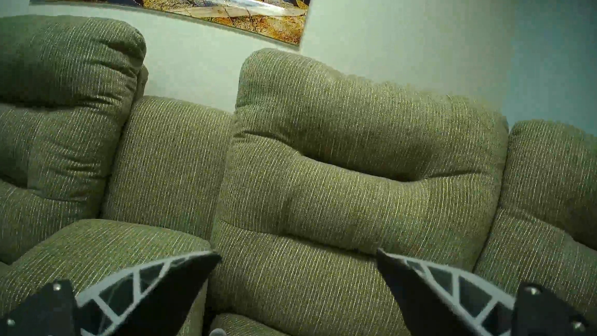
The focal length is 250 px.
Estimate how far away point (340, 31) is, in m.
0.99
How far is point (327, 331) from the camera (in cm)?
51.9
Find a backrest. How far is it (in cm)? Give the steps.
Location: (343, 166)
Edge pixels: (224, 177), (483, 244)
Size in pixels = √((483 − 224)² + (244 − 177)²) = 268 px
Real size ≈ 62.6 cm
Depth = focal length × real size ÷ size in pixels = 250 × 62.6 ÷ 268 = 58.4 cm
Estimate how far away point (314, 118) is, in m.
0.60
